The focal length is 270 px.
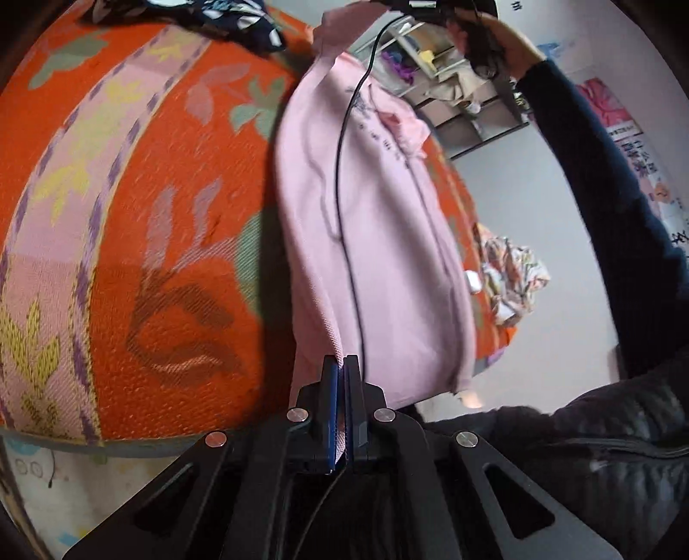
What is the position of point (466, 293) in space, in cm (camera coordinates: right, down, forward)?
(19.3, 0.1, 38.3)

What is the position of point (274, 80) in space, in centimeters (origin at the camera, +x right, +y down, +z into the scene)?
(-7.3, -22.5, 20.9)

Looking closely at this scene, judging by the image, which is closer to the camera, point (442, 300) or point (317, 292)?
point (317, 292)

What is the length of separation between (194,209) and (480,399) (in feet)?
3.49

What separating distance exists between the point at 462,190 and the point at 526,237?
735mm

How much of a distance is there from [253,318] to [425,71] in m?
1.44

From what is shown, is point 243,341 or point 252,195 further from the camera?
point 252,195

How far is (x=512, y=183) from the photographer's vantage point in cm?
123.2

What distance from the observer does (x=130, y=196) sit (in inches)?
3.80

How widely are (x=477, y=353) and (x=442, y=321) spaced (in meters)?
0.16

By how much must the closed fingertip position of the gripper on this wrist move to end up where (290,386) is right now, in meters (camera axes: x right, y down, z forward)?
(-0.030, 0.019, 0.013)

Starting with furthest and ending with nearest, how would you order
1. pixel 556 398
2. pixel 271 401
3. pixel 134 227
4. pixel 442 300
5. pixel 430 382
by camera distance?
pixel 556 398 → pixel 442 300 → pixel 430 382 → pixel 271 401 → pixel 134 227

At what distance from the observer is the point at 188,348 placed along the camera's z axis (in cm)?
10.7

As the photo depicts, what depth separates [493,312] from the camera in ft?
1.77

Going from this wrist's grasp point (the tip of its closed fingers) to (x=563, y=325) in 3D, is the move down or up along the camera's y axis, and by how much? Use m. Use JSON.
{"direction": "down", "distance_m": 0.132}

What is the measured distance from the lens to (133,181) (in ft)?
0.32

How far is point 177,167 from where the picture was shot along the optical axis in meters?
0.12

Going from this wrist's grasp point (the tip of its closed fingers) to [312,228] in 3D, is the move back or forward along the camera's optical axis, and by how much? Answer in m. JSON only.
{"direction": "forward", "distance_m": 0.062}

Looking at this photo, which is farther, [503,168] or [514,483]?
[503,168]

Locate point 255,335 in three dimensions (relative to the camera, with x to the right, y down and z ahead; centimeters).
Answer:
(-4.7, 2.3, 13.6)

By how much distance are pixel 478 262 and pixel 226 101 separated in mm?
613

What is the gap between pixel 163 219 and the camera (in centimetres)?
11.0

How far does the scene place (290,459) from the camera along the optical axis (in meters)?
0.06

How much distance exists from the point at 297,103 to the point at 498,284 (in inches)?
22.83

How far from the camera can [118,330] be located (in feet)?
0.28

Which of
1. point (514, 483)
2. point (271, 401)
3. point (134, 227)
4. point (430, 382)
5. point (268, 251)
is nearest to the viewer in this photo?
point (514, 483)

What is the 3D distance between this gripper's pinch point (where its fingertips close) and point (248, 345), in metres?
0.05
